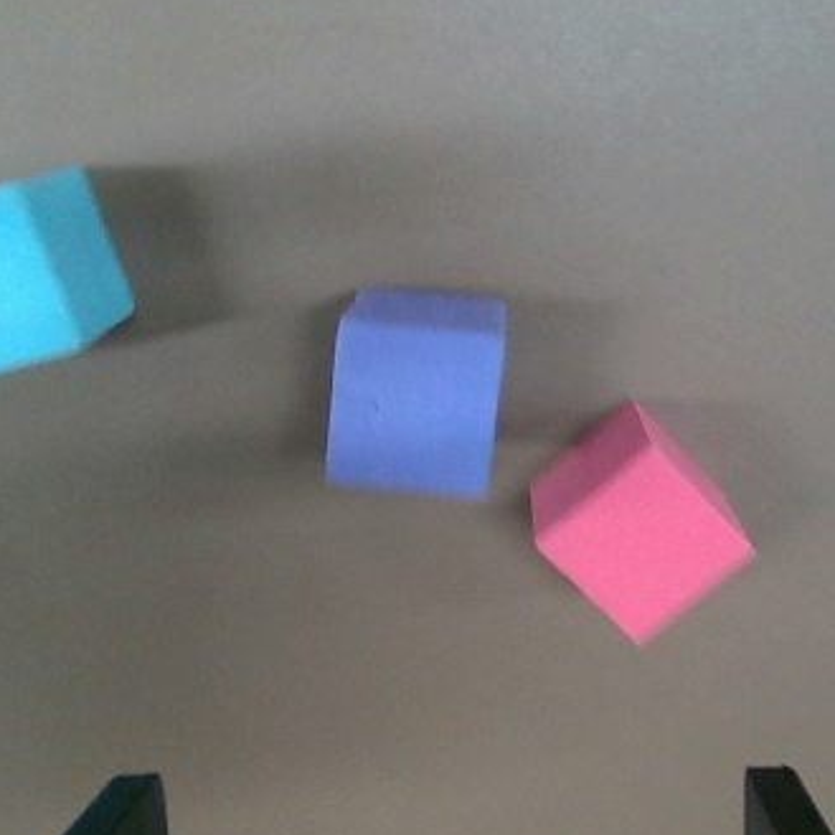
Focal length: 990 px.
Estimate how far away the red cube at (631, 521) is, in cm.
40.5
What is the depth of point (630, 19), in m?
0.361
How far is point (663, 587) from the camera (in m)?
0.377
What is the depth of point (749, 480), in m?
0.425
